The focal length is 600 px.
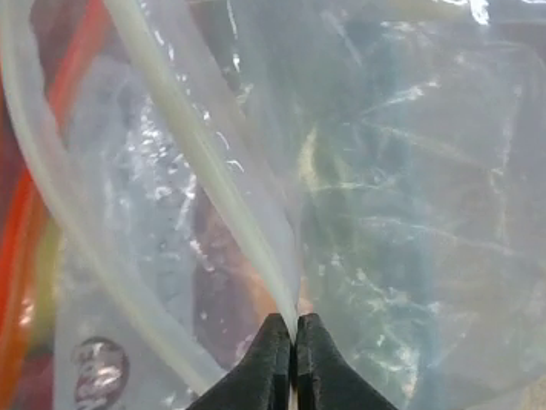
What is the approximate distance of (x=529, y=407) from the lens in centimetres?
46.4

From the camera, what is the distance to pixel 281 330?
0.420 feet

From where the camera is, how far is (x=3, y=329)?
160 millimetres

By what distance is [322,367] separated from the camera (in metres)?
0.103
